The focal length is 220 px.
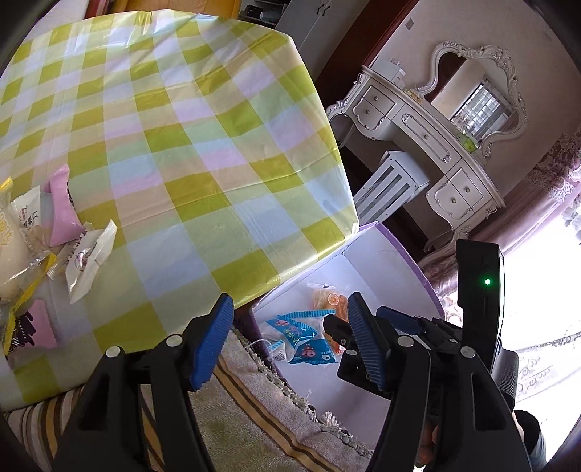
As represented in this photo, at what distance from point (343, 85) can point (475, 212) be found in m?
1.155

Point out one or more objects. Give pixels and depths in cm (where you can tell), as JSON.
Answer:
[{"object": "white stool", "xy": [392, 181], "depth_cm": 105.1}, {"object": "checked cloth", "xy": [181, 145], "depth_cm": 23.8}, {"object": "pink packet", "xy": [63, 210]}, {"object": "mirror", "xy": [479, 97]}, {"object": "white packet", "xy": [90, 257]}, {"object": "bread bag", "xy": [11, 254]}]

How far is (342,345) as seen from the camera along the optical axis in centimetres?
15.4

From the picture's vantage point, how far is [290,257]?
0.223 metres

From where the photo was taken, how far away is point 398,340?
0.237 feet

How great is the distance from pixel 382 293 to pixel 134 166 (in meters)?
0.474

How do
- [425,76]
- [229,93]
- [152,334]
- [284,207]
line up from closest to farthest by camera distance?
1. [152,334]
2. [284,207]
3. [229,93]
4. [425,76]

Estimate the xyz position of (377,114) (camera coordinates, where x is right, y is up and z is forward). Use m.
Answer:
(0.509, 0.757, 1.104)

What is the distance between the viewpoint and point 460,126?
2.847 metres

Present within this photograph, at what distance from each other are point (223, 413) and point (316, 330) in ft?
0.613

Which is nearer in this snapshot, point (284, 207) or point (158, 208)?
point (158, 208)

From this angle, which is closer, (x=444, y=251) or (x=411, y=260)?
(x=411, y=260)

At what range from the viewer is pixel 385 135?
123.7cm

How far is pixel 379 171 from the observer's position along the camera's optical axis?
3.539ft

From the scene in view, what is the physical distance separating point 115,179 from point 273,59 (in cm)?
28.9

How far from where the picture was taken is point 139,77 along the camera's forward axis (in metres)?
0.252

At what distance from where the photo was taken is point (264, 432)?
0.315 feet

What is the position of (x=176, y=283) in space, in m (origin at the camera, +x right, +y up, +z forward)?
(-0.091, -0.033, 0.159)
